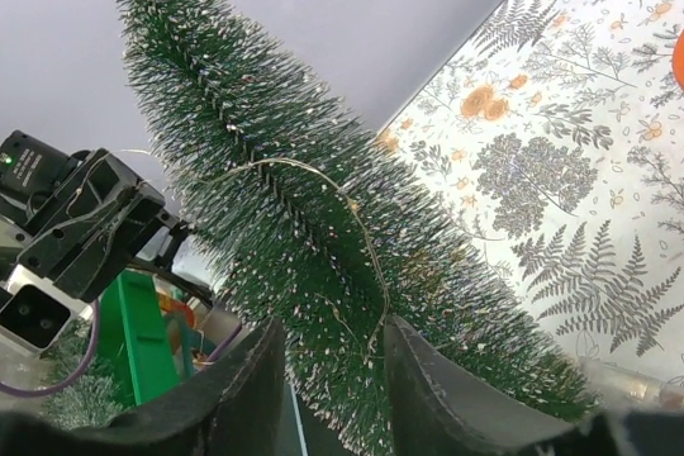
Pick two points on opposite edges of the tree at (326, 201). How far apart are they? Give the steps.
Physical size ≈ 8.4 cm
Opposite edges: (226, 284), (387, 152)
Apparent size = sqrt((387 - 226)^2 + (284 - 152)^2) = 208 px
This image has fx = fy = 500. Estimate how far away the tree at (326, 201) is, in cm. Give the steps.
Distance = focal length * physical size / apparent size = 500 * 8.4 / 208 = 20.2 cm
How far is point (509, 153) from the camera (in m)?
0.529
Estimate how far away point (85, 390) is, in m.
0.693
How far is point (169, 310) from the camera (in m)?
0.784
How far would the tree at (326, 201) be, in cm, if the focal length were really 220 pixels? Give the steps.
Distance = focal length * physical size / apparent size = 220 * 8.4 / 208 = 8.9 cm
